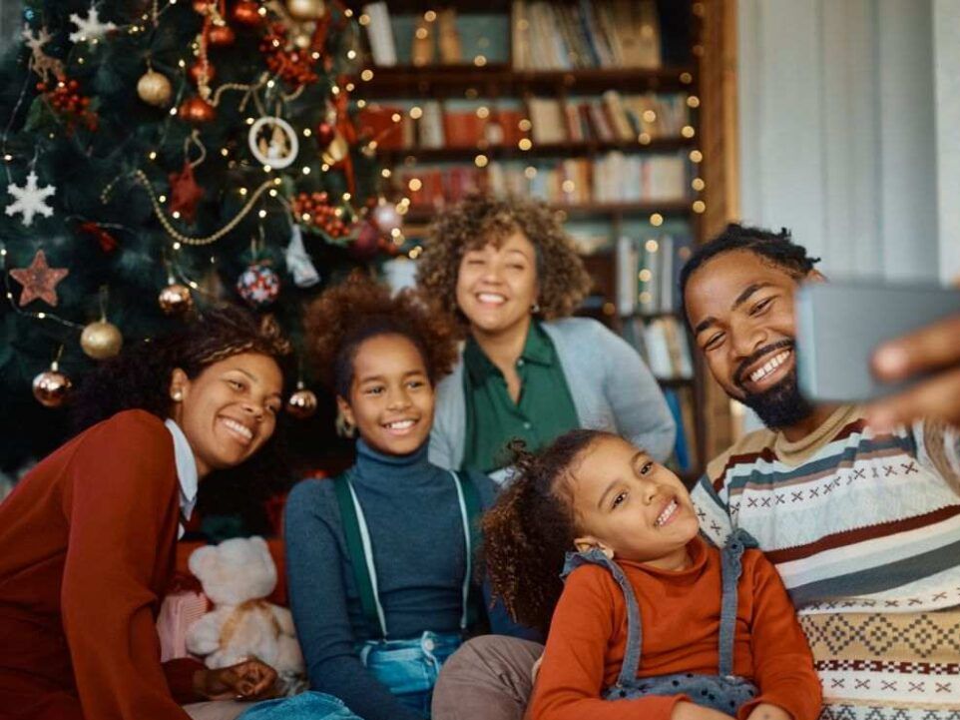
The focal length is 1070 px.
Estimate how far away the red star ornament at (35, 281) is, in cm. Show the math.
Edge pixels: (9, 272), (69, 272)
Actual size ≈ 14.7 cm
Size in pixels = 69 - 9 = 60 px
Distance = focal length * actual size / size in pixels = 1070 * 14.7 / 60 = 262.1 cm
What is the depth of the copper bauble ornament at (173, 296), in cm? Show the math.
Edge pixels: (157, 299), (193, 299)
Actual size ≈ 8.8 cm
Size in pixels = 193 - 157 = 36 px
Distance = focal length * actual size / size in pixels = 1070 * 8.8 / 36 = 261.6 cm
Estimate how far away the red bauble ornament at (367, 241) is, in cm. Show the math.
Edge pixels: (366, 220), (366, 257)
Actual size ≈ 10.4 cm
Size in pixels = 257 - 220 = 37 px
Distance = focal length * actual size / size in pixels = 1070 * 10.4 / 37 = 300.8 cm
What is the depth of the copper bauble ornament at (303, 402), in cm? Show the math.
Edge pixels: (311, 389), (293, 416)
Actual size ≈ 8.0 cm
Size in pixels = sqrt((311 - 293)^2 + (416 - 389)^2) = 32 px
Distance = focal length * actual size / size in pixels = 1070 * 8.0 / 32 = 267.5 cm
